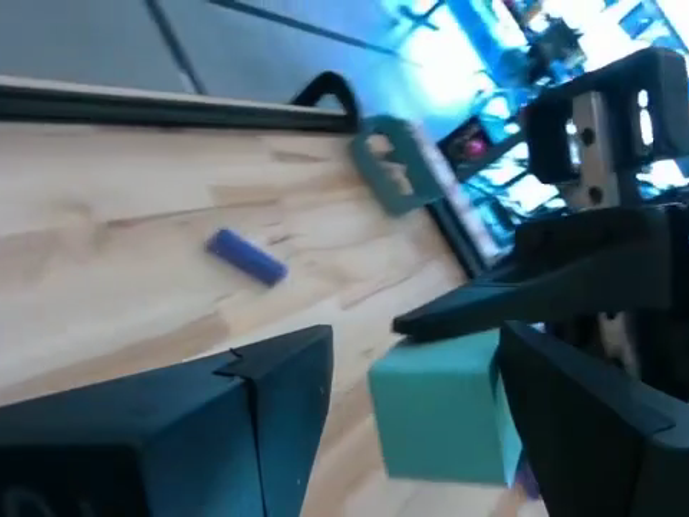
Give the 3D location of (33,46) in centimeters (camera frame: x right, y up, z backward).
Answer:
(-93.7, 64.0, -145.7)

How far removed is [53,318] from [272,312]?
18.5 centimetres

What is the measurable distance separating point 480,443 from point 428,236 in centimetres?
66.4

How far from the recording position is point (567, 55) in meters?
3.90

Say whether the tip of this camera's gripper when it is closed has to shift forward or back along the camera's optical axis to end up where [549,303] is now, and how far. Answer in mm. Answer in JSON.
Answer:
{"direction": "forward", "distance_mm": 27}

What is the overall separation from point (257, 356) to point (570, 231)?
0.390 ft

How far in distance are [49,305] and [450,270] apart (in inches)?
22.39

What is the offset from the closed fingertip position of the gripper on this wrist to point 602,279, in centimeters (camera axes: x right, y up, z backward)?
(6.0, 1.4, -2.5)

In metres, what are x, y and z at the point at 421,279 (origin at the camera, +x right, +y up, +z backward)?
(0.114, -0.031, -0.682)

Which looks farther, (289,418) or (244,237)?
(244,237)

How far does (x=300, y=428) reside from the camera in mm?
79

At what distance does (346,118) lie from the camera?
0.72m

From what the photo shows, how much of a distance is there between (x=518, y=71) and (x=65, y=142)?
4.43m

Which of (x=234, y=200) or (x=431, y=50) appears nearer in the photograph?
(x=234, y=200)

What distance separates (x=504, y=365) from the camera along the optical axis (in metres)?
0.10

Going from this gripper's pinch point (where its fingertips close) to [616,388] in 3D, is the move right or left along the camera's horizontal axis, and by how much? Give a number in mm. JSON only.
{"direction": "right", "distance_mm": 25}

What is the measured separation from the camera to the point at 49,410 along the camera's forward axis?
0.05m

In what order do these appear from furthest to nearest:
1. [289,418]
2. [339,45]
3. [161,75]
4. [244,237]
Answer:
[339,45] > [161,75] > [244,237] > [289,418]

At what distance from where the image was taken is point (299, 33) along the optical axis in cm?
275.2

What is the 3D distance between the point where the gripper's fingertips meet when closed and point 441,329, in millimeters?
32

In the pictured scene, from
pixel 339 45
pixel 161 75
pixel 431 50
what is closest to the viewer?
pixel 161 75

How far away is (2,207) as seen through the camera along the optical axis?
338 mm

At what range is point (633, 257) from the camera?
132 millimetres

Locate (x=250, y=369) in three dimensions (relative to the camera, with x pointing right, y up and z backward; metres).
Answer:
(-0.014, -0.017, -0.071)

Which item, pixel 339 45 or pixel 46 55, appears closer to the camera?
pixel 46 55

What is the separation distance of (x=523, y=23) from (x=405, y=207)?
4149 millimetres

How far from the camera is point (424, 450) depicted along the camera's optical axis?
0.12m
